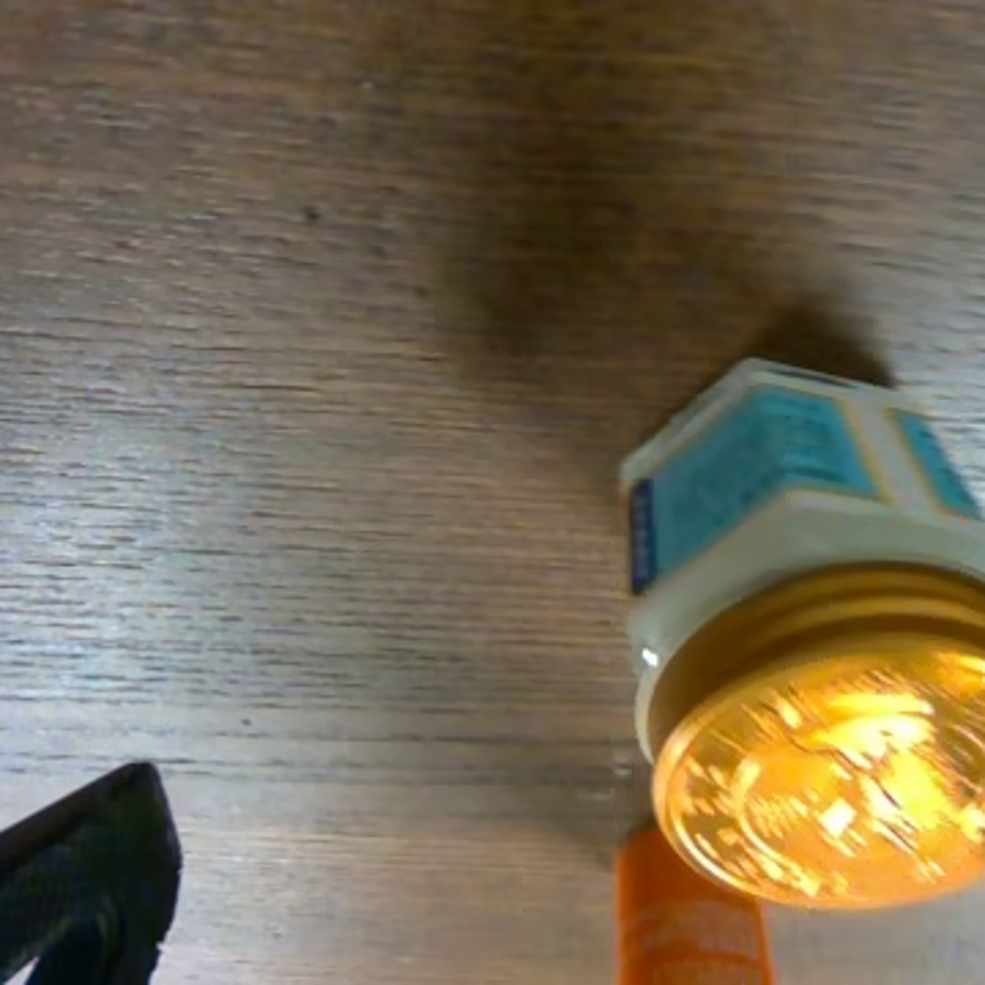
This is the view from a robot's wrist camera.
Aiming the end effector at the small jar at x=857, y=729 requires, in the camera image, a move up.
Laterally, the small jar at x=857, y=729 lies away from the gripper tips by 2 cm to the right.
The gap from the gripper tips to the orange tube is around 7 cm.
